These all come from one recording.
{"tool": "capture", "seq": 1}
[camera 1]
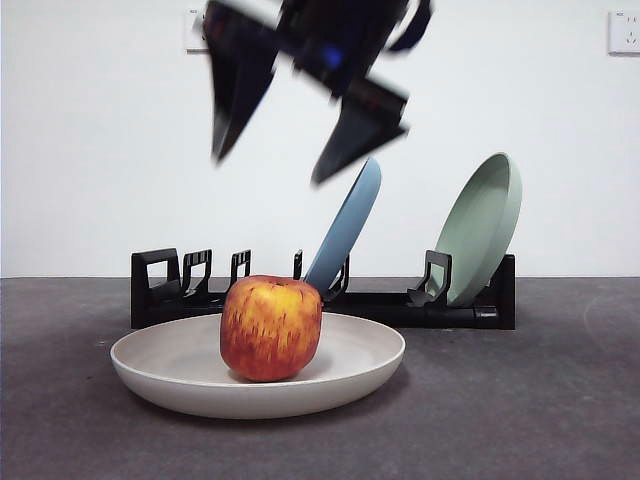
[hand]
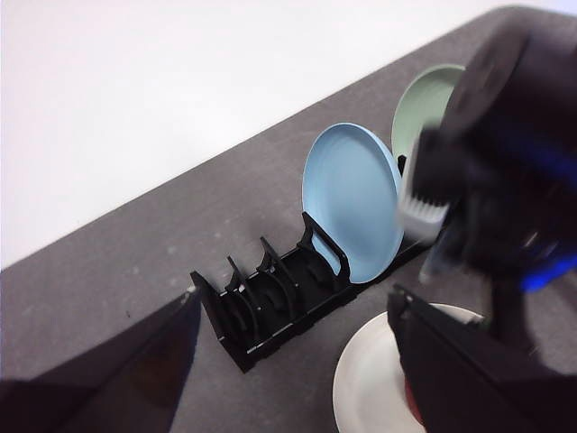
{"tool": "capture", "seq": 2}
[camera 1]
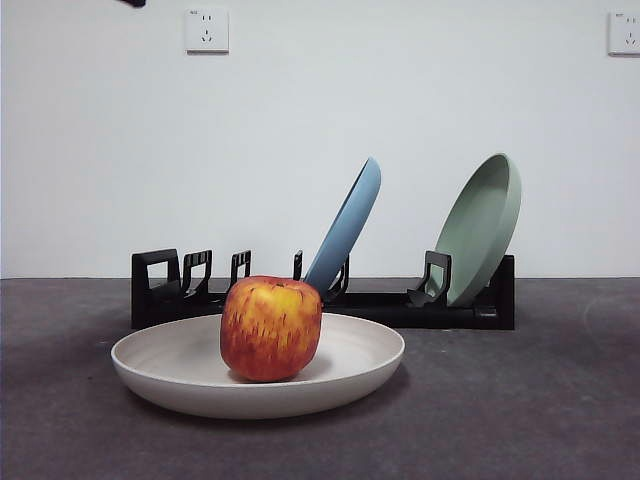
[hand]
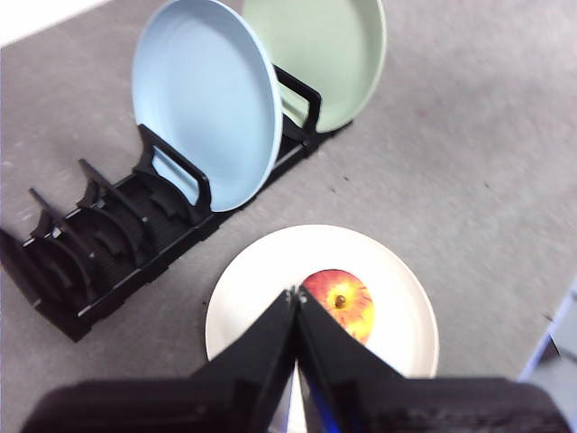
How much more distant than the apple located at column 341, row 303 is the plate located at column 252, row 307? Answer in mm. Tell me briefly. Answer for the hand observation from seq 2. 59 mm farther.
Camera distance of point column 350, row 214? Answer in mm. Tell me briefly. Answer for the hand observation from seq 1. 550 mm from the camera.
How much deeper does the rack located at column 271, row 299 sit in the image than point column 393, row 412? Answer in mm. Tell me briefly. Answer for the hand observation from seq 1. The rack located at column 271, row 299 is farther by 131 mm.
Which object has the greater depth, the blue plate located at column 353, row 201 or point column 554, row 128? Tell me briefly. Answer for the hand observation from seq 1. The blue plate located at column 353, row 201 is the farther one.
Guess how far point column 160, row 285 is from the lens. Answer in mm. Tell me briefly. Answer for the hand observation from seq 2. I'd estimate 411 mm.
